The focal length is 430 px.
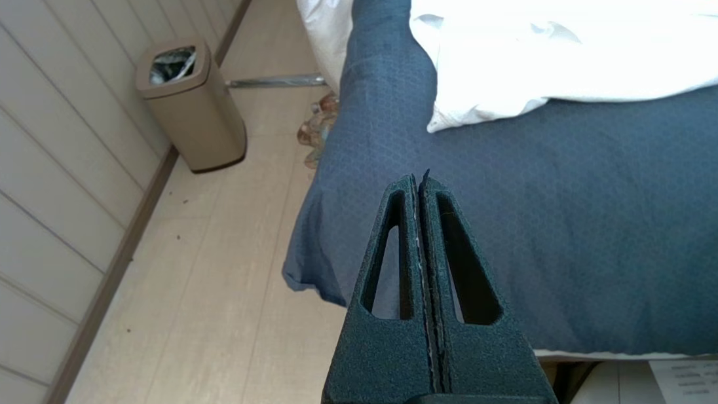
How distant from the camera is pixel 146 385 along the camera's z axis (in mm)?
1097

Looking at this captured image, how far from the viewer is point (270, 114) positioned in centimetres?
155.9

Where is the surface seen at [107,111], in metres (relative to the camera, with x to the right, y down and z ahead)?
(-0.708, -0.255, 1.235)

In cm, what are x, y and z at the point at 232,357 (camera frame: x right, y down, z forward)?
(-32.0, 39.6, 109.6)

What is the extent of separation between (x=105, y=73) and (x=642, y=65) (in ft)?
4.305

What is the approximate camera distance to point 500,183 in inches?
13.71

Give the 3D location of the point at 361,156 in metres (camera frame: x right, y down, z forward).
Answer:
(0.003, -0.041, 0.390)

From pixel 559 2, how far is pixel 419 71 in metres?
0.165

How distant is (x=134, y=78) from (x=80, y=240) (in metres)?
0.510

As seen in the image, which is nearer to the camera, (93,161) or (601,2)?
(601,2)

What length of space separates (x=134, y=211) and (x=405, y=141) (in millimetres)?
1213

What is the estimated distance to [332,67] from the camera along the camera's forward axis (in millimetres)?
1095

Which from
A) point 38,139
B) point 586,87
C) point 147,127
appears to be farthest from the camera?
point 147,127

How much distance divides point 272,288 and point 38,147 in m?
0.651

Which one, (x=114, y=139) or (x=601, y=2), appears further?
(x=114, y=139)

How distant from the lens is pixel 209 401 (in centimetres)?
104.7

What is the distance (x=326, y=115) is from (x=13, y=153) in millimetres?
854

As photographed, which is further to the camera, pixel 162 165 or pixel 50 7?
pixel 162 165

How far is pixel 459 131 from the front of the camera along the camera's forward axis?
361 millimetres

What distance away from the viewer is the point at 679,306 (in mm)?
390

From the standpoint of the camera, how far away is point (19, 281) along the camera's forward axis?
995 millimetres

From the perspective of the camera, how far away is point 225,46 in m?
1.838

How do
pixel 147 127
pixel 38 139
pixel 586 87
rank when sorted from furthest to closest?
pixel 147 127
pixel 38 139
pixel 586 87
